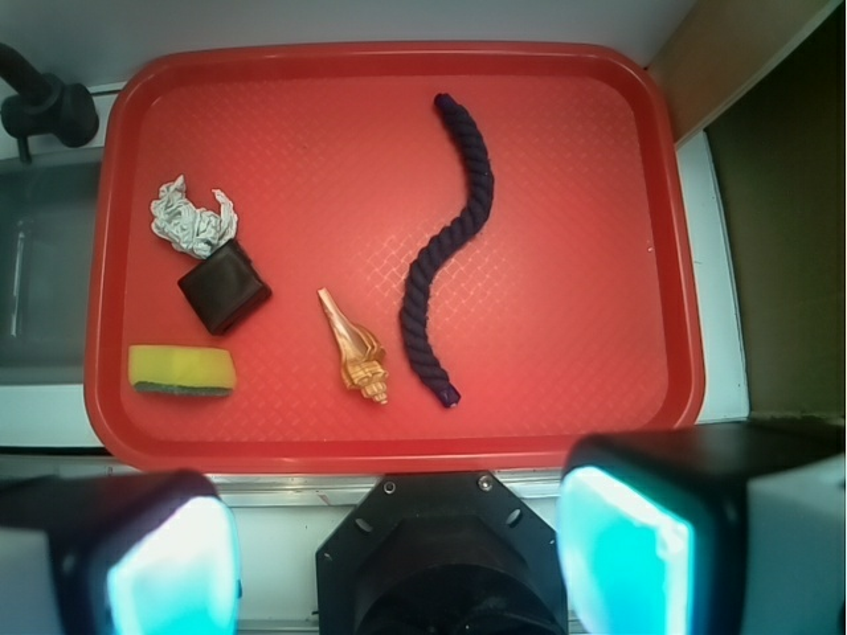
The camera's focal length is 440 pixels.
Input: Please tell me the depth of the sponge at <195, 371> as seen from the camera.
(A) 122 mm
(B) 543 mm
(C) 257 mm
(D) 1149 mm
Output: C
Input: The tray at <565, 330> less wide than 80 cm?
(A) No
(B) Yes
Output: B
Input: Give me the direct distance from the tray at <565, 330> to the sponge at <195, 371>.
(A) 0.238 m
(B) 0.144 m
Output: A
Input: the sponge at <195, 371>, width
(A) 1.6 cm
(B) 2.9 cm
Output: B
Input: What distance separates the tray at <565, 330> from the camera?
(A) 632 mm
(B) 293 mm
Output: B
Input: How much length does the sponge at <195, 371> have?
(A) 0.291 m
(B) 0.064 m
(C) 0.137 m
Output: B
